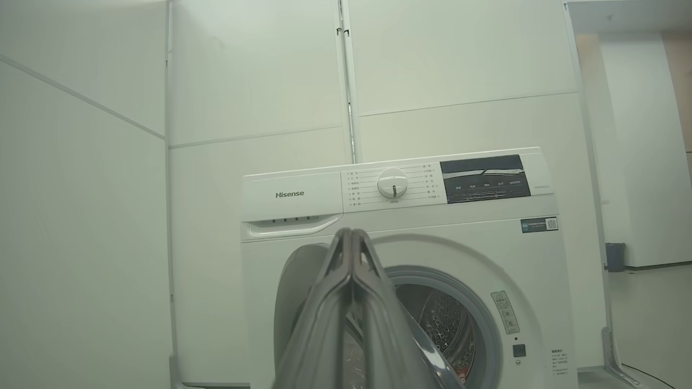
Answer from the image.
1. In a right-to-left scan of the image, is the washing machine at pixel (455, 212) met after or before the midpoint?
Before
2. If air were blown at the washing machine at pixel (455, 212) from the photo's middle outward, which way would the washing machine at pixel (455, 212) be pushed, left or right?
Right
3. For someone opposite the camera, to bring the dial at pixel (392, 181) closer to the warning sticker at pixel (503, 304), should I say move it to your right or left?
Left
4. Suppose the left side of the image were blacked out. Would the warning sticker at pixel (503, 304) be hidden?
No
